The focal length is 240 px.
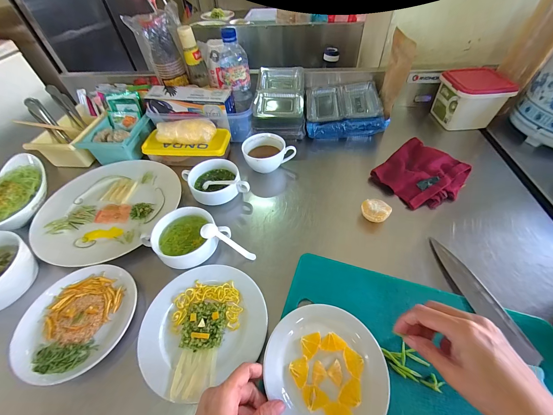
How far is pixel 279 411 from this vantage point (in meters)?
0.26

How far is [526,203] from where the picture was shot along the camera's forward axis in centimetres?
45.5

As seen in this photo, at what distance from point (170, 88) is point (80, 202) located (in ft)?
1.11

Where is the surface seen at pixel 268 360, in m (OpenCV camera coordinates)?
(-0.010, 0.187, 0.296)

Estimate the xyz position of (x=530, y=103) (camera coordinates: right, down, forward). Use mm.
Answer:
(570, -233, 542)

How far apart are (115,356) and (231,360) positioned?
0.17m

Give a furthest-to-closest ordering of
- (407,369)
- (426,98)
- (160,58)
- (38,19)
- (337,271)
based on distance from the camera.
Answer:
(38,19) > (426,98) > (160,58) > (337,271) > (407,369)

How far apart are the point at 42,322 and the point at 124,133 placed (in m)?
0.39

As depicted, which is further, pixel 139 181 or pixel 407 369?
pixel 139 181

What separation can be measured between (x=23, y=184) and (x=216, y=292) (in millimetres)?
477

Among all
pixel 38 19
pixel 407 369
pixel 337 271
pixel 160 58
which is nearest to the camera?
pixel 407 369

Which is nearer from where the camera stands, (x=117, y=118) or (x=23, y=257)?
(x=23, y=257)

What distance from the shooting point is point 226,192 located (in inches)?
18.73

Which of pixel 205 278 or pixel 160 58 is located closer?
pixel 205 278

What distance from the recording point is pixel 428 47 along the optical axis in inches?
24.57

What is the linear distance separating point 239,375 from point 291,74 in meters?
0.66

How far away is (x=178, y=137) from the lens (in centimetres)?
55.2

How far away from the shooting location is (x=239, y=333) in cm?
33.9

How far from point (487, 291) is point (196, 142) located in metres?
0.60

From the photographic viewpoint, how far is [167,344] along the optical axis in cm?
33.1

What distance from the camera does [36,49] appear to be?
174.2cm

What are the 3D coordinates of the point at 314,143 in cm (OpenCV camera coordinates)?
(10.3, -17.4, 65.1)

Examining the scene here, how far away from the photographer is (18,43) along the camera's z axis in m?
1.69
